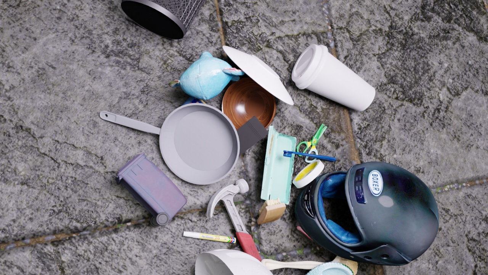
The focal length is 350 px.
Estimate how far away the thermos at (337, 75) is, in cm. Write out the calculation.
Edge pixels: (301, 53), (366, 109)
Physical size across the line of sight ≈ 24.1 cm
Size in pixels = sqrt((366 - 301)^2 + (109 - 53)^2) = 86 px
Depth = focal length * physical size / size in pixels = 350 * 24.1 / 86 = 98.1 cm
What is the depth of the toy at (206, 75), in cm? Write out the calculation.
Edge pixels: (168, 84), (244, 73)
Physical size across the line of sight ≈ 18.6 cm
Size in pixels = sqrt((244 - 168)^2 + (84 - 73)^2) = 77 px
Depth = focal length * physical size / size in pixels = 350 * 18.6 / 77 = 84.5 cm
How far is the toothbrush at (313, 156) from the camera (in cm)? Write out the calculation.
Edge pixels: (283, 153), (336, 159)
Physical size across the line of sight ≈ 14.3 cm
Size in pixels = sqrt((336 - 283)^2 + (159 - 153)^2) = 53 px
Depth = focal length * physical size / size in pixels = 350 * 14.3 / 53 = 94.4 cm
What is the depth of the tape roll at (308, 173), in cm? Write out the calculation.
Edge pixels: (294, 185), (322, 162)
Physical size across the line of sight ≈ 9.6 cm
Size in pixels = sqrt((322 - 294)^2 + (185 - 162)^2) = 36 px
Depth = focal length * physical size / size in pixels = 350 * 9.6 / 36 = 93.3 cm
